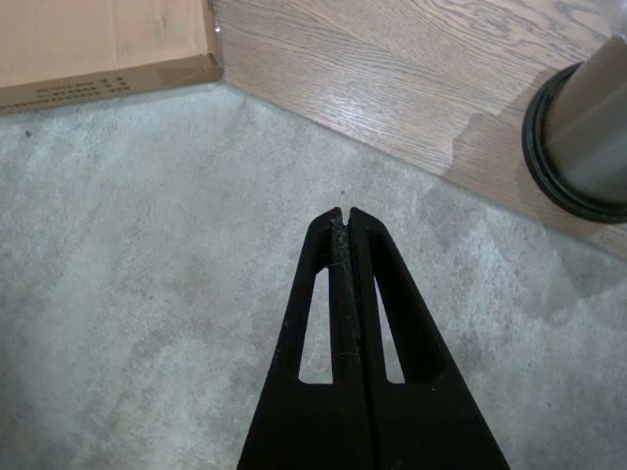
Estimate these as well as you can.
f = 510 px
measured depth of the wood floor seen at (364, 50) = 77.0 centimetres
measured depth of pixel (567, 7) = 77.9 centimetres
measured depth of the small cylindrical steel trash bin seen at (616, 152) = 58.5 centimetres
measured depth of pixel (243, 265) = 70.3 centimetres
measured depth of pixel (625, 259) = 69.7 centimetres
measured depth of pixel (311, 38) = 77.6 centimetres
